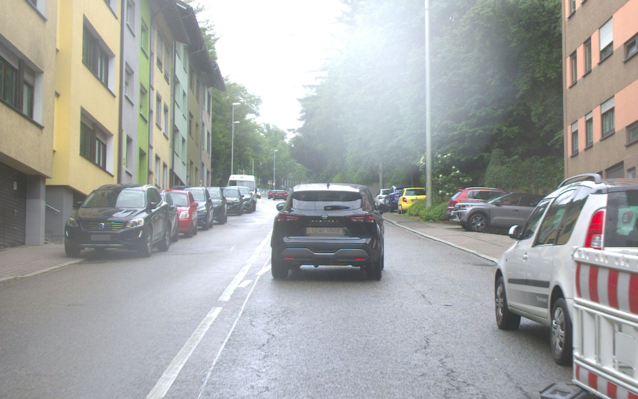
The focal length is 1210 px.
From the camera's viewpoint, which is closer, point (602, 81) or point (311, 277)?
point (311, 277)

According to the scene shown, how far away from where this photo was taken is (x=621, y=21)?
4114cm

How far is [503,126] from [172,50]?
1587 centimetres

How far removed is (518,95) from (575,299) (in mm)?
47345

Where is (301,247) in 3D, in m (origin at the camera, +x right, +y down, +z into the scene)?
(-0.28, 0.75, 19.03)

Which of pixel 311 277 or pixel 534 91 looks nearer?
pixel 311 277

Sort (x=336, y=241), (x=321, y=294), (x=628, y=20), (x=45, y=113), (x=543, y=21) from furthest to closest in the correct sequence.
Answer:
(x=543, y=21)
(x=628, y=20)
(x=45, y=113)
(x=336, y=241)
(x=321, y=294)

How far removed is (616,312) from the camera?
7.83 meters

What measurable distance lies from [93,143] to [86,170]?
10.2ft

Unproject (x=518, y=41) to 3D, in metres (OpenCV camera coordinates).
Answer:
(9.20, -7.22, 55.81)

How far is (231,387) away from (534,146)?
48.4 meters

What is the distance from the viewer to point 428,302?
54.0 ft

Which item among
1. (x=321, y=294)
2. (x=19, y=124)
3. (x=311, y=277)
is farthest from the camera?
(x=19, y=124)

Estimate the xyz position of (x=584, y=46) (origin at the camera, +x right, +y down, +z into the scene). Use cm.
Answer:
(1014, -580, 4625)

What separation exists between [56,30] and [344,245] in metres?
15.0

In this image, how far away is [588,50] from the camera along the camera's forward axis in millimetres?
45397

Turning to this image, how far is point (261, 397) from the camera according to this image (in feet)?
29.1

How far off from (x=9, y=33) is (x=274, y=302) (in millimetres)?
13248

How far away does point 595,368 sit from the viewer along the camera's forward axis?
837 centimetres

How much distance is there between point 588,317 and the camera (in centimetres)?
865

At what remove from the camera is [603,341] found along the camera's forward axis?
27.1 feet

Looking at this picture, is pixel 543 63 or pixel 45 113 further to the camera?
pixel 543 63

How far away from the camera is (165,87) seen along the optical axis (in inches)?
2129
